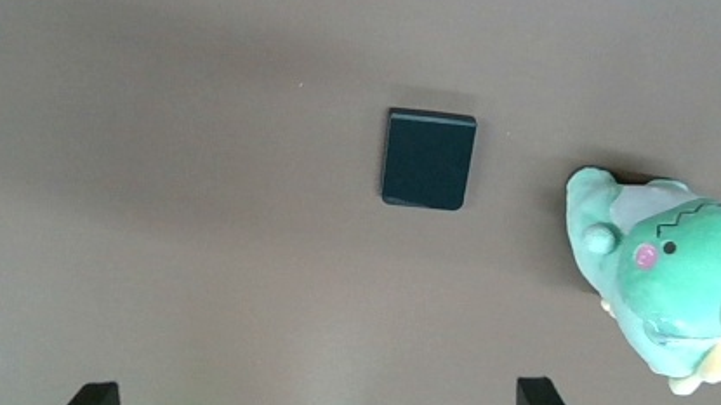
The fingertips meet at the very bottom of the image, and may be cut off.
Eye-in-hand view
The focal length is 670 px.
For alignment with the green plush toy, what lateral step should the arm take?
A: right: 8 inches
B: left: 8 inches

A

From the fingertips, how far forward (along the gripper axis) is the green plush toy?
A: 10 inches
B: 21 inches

A

